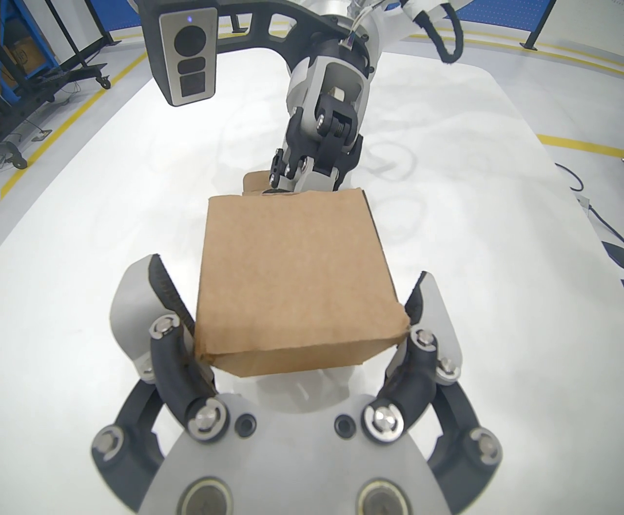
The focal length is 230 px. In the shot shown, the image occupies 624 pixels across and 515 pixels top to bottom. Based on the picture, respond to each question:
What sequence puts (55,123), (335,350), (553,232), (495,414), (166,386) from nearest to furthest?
(166,386) < (335,350) < (495,414) < (553,232) < (55,123)

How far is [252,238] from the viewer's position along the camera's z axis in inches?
4.10

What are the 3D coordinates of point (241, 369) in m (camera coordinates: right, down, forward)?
(-0.025, 0.047, 0.102)

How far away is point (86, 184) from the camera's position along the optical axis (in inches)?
9.56

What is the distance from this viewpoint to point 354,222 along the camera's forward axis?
4.37 inches

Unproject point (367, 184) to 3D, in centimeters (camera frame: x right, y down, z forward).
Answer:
(7.2, -8.1, 24.0)

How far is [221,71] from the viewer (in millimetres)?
377

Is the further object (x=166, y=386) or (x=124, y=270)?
(x=124, y=270)

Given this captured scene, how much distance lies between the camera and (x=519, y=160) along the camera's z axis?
0.880ft

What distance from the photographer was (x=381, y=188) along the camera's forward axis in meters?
0.238

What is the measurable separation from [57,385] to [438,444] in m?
0.220

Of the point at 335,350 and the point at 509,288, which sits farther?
the point at 509,288

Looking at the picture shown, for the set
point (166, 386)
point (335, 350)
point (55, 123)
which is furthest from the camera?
point (55, 123)

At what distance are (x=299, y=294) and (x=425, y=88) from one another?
0.439m

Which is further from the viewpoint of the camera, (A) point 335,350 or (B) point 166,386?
(A) point 335,350

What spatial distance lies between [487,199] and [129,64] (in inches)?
121.22

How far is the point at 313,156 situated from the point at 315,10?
0.119 metres

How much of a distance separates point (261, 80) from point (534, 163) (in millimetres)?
397

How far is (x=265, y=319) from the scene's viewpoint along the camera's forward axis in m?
0.084

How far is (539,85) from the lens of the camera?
160.3cm

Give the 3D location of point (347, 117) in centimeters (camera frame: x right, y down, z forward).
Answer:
(2.7, -8.0, 12.7)

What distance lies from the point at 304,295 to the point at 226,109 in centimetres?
33.2

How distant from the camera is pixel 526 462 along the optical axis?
0.121 metres
